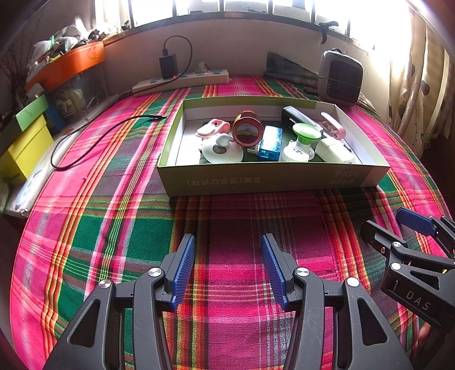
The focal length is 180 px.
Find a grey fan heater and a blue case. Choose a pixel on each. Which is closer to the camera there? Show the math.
Grey fan heater: at (339, 76), depth ≈ 26.8 cm
Blue case: at (270, 143), depth ≈ 17.5 cm
Depths: 17.5 < 26.8
Closer: blue case
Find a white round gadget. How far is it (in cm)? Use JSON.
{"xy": [221, 149], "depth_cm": 16.1}
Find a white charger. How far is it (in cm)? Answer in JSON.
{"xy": [334, 150], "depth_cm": 16.3}
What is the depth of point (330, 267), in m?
0.110
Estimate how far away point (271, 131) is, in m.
0.190
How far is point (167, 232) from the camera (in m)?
0.132
